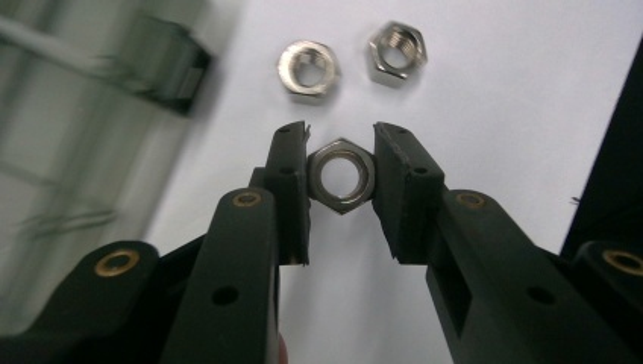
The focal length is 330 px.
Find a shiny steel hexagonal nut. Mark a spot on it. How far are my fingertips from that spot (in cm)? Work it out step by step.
Where the fingertips would meet: pixel (336, 167), depth ≈ 10.8 cm
Shiny steel hexagonal nut: pixel (340, 149), depth ≈ 10.0 cm
Forward = object depth − fingertip depth = 10.0 − 10.8 = -0.8 cm
Right of the fingertips ≈ 0.1 cm
Down from the fingertips ≈ -0.5 cm
Distance = √(forward² + right² + down²) = √((-0.8)² + 0.1² + (-0.5)²) = 0.9 cm
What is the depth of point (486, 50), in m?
0.139
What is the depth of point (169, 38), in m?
0.100
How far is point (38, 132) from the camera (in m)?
0.129
